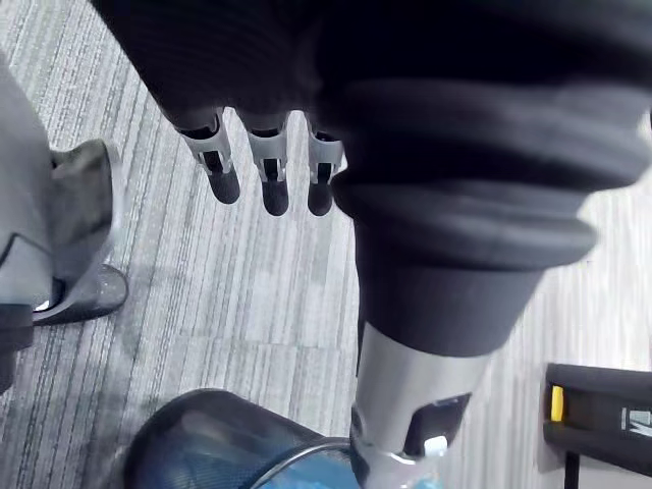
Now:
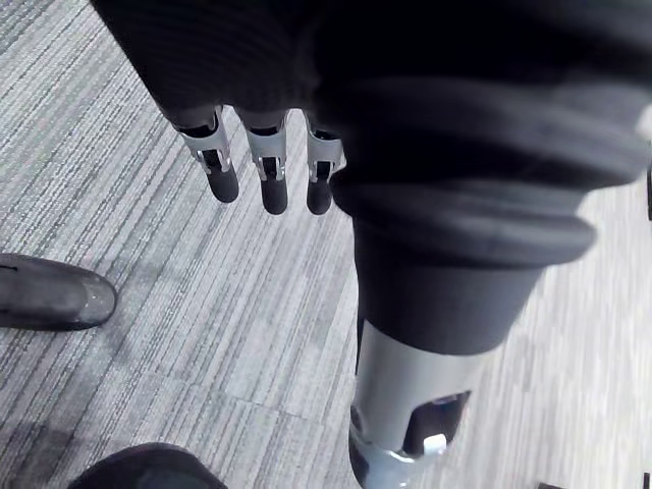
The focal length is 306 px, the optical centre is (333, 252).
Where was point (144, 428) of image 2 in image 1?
[184, 382]
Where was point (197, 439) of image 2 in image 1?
[232, 382]
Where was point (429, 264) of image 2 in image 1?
on the gripper
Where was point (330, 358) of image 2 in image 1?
[334, 292]
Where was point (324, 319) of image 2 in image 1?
[321, 259]
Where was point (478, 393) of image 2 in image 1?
hidden
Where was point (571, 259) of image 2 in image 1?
on the gripper
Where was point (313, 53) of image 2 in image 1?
on the gripper
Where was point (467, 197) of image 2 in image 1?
on the gripper
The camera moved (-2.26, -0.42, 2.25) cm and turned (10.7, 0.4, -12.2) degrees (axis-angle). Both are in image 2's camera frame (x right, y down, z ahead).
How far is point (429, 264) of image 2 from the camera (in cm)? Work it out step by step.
In image 1: it moves with the camera, so can't triangulate
Depth ≈ 6.0 cm
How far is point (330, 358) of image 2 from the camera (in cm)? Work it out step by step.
In image 1: (334, 292)
Lens distortion: small
With the camera's turn undone = (334, 292) rotated by (-10.7, -0.4, 12.2) degrees = (317, 351)
Parallax in x = 317 − 330 = -13 px
Pixels from centre = 317 − 333 = -16 px
Depth = (focal length × move right − pixels from centre × move ahead) / parallax = (306 × (-2.26) − (-16) × 2.25) / (-13) = (-691.56 − (-36)) / (-13) = -655.56 / (-13) = 50.4 cm
